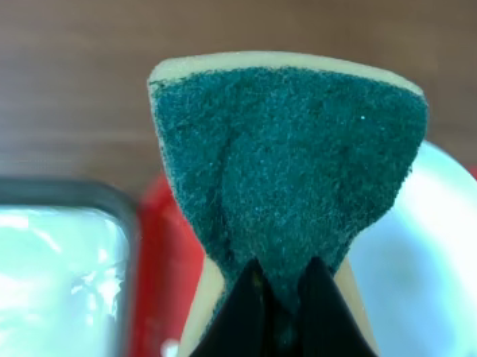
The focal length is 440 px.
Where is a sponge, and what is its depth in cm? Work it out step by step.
Position in the image: (291, 130)
Edge pixels: (170, 182), (400, 182)
Span in pixels = 400 - 170 = 230 px
Actual span ≈ 4.8 cm
Distance = focal length × actual span / span in pixels = 440 × 4.8 / 230 = 9.2 cm
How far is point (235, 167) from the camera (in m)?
0.086
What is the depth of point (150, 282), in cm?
23.9
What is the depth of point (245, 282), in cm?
8.0
